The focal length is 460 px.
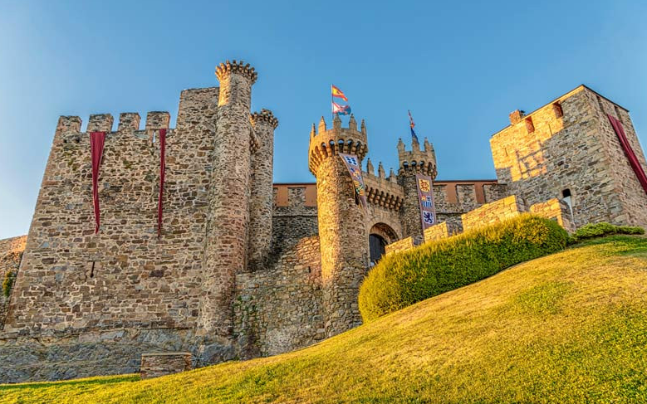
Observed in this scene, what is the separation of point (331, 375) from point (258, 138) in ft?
61.3

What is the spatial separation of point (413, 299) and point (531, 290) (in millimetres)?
4504

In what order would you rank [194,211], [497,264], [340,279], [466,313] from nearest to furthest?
1. [466,313]
2. [497,264]
3. [340,279]
4. [194,211]

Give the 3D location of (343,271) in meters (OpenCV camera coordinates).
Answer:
(0.76, 2.67, 17.73)

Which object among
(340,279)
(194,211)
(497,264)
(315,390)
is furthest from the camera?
(194,211)

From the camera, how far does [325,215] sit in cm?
1947

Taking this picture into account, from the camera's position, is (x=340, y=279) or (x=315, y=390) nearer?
(x=315, y=390)

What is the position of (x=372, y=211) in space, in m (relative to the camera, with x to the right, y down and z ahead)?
(2.36, 0.44, 22.32)

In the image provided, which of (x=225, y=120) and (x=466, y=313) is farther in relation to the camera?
(x=225, y=120)

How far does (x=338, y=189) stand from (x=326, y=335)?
20.2ft

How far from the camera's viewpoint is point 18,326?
18.4 metres

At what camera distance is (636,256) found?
10.3 meters

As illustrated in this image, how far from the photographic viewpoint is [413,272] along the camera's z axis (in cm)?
1400

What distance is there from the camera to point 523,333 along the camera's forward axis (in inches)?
301

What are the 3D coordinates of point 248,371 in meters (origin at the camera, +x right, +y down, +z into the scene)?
(-1.60, 3.62, 9.86)

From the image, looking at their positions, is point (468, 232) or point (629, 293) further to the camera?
point (468, 232)

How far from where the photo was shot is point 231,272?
18.5 m

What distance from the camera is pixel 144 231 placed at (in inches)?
801

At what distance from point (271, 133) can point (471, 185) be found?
13859 millimetres

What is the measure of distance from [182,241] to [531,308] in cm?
1520

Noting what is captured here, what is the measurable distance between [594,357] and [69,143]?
2323 centimetres

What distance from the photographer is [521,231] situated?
535 inches

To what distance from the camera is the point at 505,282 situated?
11293mm
